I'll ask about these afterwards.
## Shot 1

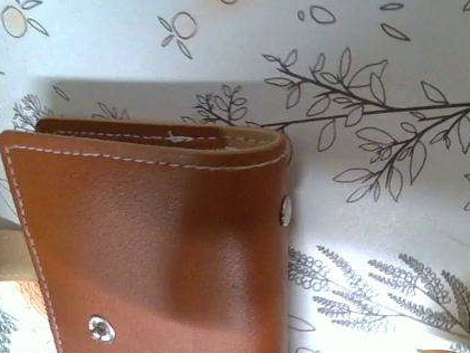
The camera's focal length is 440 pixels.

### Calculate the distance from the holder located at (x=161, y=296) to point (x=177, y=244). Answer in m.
about 0.017 meters

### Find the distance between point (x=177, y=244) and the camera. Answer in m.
about 0.095 meters

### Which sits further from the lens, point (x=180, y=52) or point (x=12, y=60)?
point (x=12, y=60)

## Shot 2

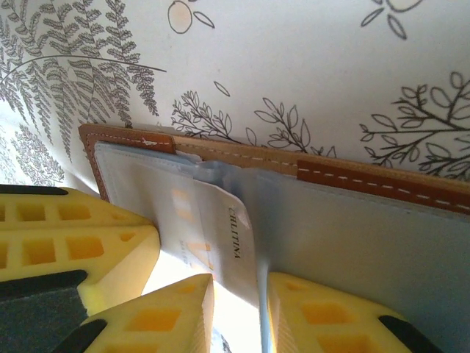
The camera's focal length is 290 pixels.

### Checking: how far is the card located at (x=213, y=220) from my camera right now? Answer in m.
about 0.091 meters

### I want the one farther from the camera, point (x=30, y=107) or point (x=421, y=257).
point (x=30, y=107)

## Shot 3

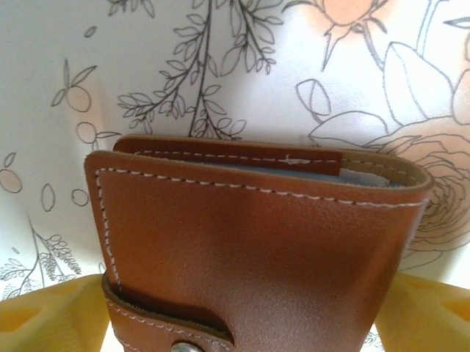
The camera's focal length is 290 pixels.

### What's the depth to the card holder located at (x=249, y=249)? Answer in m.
about 0.064 meters

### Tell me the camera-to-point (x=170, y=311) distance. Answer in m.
about 0.077 meters

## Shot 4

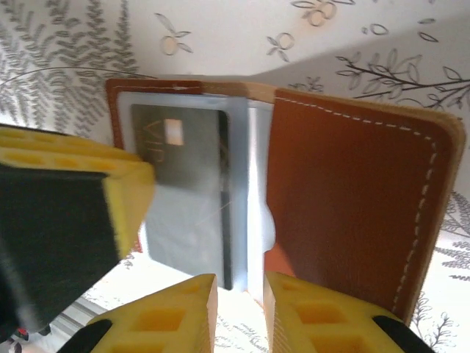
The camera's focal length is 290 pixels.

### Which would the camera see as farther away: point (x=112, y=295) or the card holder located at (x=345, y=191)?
point (x=112, y=295)

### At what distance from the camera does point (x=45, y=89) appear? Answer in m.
about 0.172 meters

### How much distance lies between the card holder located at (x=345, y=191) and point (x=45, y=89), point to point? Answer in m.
about 0.181 meters

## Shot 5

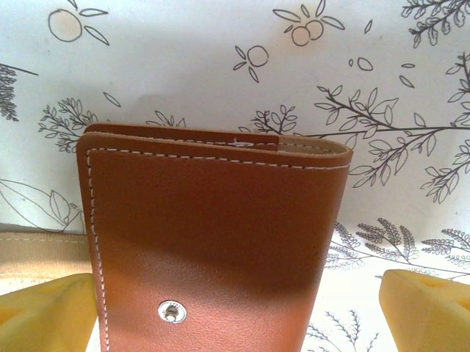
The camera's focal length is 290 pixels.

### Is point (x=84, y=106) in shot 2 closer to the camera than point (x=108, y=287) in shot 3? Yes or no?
no

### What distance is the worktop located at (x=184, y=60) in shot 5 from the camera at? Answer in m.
about 0.080 meters

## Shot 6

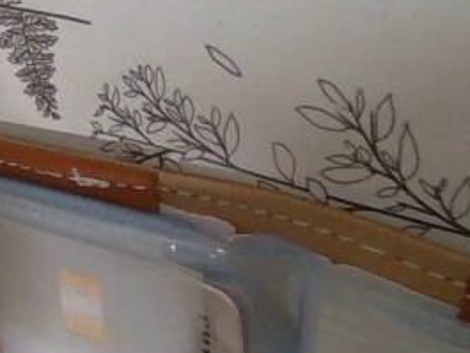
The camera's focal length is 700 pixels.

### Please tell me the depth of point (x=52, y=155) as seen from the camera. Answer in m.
about 0.106 meters

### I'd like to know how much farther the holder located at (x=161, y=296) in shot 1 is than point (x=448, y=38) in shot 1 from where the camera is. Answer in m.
about 0.026 meters

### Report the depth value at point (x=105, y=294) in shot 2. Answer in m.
about 0.082 meters

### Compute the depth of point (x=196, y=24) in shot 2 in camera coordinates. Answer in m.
about 0.072 meters

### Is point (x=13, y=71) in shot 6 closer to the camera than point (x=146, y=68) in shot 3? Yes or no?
no

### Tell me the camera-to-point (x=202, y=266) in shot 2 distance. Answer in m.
about 0.105 meters

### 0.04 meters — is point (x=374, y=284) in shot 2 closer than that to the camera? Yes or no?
no

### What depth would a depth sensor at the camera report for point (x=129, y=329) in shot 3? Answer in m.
about 0.081 meters

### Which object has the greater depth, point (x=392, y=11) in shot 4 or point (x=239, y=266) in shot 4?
point (x=239, y=266) in shot 4

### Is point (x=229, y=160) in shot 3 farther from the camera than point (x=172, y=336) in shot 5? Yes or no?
no

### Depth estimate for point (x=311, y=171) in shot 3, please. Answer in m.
about 0.068 meters

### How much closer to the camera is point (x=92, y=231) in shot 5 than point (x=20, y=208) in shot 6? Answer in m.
0.027 meters

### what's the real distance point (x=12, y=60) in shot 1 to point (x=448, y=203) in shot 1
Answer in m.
about 0.118 meters

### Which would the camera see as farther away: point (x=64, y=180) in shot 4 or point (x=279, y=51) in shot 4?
point (x=279, y=51) in shot 4

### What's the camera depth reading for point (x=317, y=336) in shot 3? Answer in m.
about 0.072 meters

